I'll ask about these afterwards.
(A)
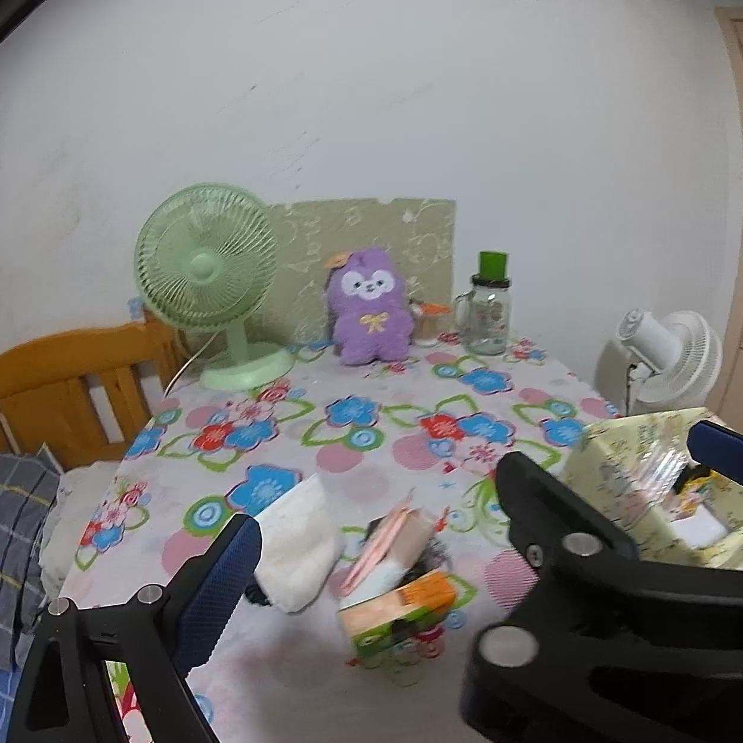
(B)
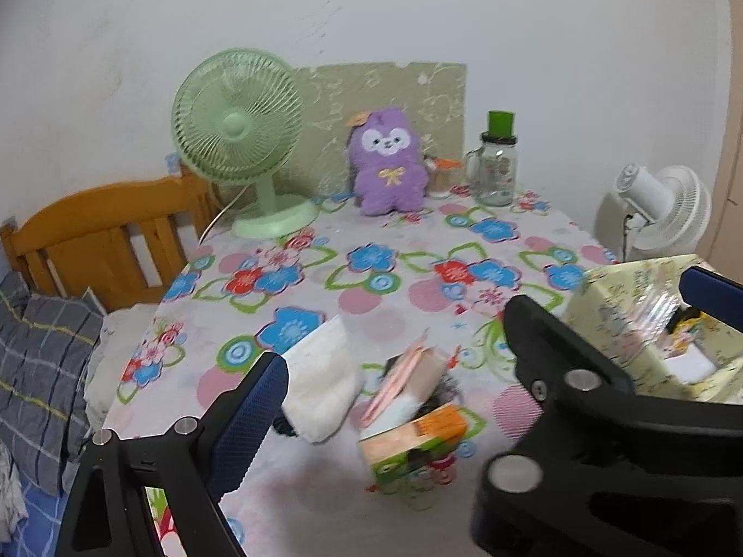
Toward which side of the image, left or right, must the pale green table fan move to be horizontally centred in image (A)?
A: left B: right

B

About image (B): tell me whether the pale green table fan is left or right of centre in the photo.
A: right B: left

B

